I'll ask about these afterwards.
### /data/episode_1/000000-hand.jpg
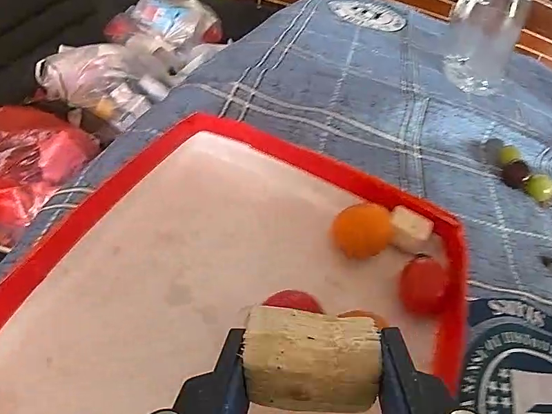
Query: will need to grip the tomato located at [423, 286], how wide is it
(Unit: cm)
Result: 2.6
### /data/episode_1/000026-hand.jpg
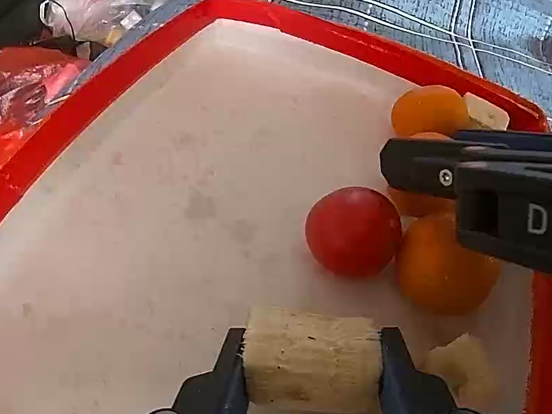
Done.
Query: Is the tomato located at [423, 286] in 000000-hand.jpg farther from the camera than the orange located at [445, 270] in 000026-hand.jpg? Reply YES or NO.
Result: YES
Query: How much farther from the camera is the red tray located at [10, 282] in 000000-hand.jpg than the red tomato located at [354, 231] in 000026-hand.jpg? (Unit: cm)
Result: 2.3
